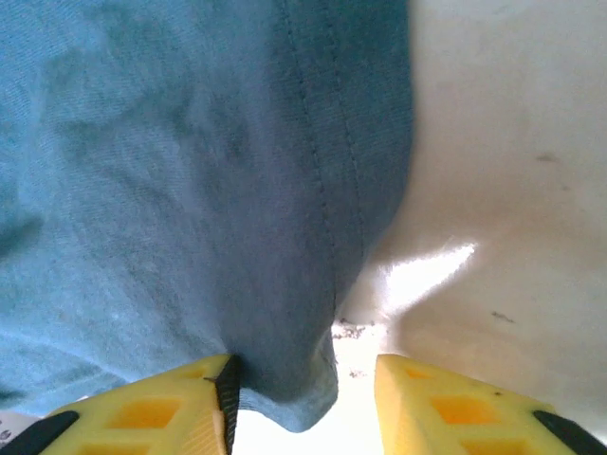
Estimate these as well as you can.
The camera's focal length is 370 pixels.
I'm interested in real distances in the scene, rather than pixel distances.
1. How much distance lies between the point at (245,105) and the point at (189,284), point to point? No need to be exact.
43 mm
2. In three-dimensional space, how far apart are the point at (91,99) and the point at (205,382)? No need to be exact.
67 mm
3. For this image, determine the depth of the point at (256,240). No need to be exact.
80 mm
